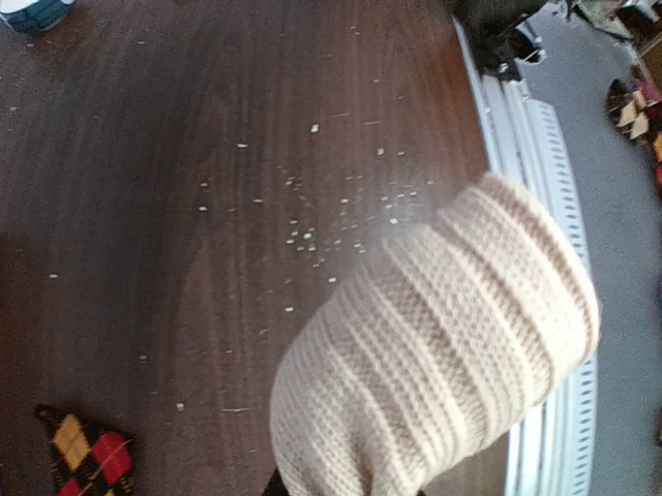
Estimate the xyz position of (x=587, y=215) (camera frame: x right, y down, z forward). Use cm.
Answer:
(29.8, -5.2, 34.7)

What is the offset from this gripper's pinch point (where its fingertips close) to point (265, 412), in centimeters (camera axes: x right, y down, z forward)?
(-5.9, 6.5, 15.3)

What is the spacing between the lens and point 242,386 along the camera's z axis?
247 mm

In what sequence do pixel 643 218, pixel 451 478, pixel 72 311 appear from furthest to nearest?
pixel 643 218 → pixel 451 478 → pixel 72 311

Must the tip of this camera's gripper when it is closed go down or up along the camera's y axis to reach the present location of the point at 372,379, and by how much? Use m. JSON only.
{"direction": "up", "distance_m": 0.035}

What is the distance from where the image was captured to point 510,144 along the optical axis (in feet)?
1.14

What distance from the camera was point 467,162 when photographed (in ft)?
1.08

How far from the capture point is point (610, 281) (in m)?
0.33

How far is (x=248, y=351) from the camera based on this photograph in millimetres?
254

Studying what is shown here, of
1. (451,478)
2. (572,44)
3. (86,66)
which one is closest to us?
(451,478)

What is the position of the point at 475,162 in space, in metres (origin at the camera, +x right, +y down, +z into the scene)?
(0.139, -0.099, 0.333)

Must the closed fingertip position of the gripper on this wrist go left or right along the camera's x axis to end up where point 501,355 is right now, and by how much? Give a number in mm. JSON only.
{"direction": "right", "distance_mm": 22}

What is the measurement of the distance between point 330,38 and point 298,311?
298 mm

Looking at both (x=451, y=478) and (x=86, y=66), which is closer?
(x=451, y=478)

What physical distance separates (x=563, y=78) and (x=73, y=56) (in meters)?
0.67

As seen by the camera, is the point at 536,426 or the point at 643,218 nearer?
the point at 536,426

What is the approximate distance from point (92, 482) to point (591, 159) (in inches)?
25.53

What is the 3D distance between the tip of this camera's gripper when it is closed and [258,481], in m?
0.20

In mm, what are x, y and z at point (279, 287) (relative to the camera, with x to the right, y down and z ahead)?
(-47, 23, 270)

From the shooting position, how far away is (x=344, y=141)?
31.0 cm

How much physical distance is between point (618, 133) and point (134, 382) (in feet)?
2.27

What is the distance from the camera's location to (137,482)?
210 millimetres

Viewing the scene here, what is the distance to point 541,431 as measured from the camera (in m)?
0.28

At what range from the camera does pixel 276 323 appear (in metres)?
0.26

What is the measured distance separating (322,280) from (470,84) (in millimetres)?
294

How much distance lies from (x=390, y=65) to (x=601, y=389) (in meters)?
0.44
